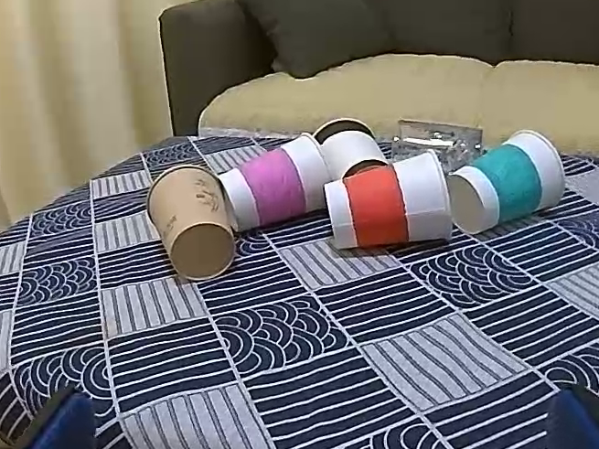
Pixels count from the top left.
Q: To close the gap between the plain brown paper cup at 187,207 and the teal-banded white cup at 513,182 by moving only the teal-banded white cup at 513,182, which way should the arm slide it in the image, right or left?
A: Left.
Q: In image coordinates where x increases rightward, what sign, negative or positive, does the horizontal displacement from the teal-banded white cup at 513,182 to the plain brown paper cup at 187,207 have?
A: Negative.
